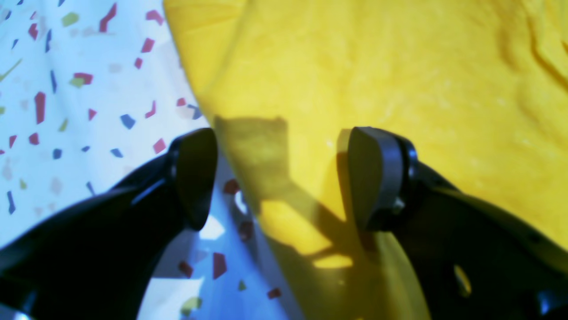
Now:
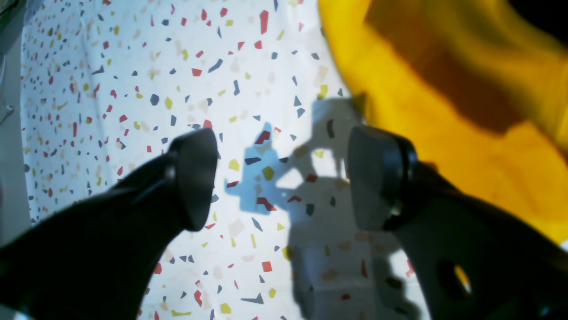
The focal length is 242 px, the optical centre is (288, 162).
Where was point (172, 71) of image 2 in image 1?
out of view
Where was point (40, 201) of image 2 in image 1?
out of view
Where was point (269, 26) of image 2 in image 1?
[42, 114]
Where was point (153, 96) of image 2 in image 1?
out of view
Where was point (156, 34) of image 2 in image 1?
out of view
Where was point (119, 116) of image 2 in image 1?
out of view
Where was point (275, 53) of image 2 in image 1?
[55, 152]
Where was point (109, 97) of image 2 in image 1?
out of view
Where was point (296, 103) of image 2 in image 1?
hidden
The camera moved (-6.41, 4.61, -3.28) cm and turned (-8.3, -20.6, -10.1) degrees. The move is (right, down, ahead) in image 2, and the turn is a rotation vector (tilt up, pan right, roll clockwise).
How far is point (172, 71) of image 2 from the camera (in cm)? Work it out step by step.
Match in image 1: out of view, so can't triangulate
Estimated depth ≈ 26.1 cm
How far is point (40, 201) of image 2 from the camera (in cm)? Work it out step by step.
Match in image 1: out of view, so can't triangulate
Estimated depth ≈ 37.6 cm
